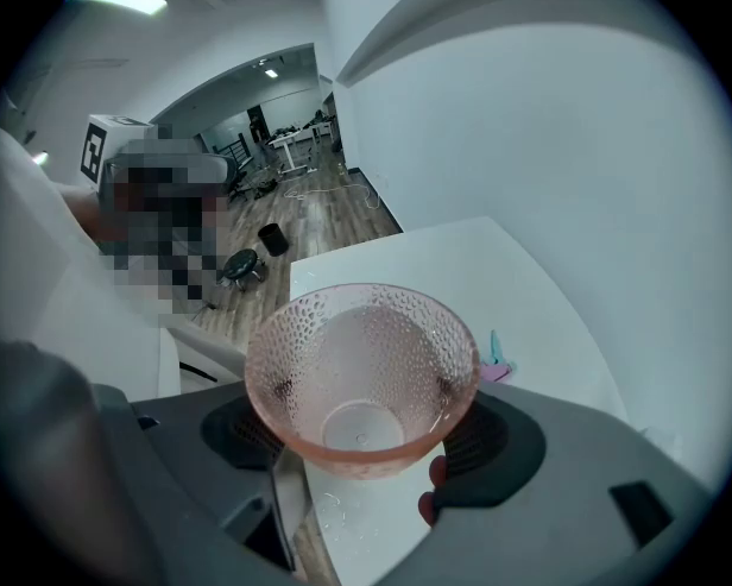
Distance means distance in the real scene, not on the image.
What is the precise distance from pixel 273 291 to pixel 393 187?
4.642 ft

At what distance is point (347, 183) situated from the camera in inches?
101.33

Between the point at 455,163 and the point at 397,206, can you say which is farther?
the point at 397,206

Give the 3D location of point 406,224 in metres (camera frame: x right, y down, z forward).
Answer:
(0.343, -0.576, 1.433)

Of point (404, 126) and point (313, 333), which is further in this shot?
point (404, 126)

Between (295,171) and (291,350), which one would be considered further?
(295,171)

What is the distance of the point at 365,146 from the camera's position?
1.981 metres

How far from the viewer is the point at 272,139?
9.599 ft

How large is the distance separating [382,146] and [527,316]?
182.7 cm

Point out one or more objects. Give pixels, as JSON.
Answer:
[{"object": "red container", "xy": [382, 416]}, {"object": "pink dimpled clear cup", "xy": [360, 377]}]

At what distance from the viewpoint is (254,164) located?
12.215 ft

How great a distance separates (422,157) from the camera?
846mm

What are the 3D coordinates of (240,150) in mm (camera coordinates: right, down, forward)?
(-3448, -3894, 3545)

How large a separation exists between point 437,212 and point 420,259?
0.655 m

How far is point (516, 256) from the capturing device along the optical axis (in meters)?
0.387

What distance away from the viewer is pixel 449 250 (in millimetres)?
424

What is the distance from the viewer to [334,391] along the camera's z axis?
94 millimetres

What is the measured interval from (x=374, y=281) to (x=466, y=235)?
292mm
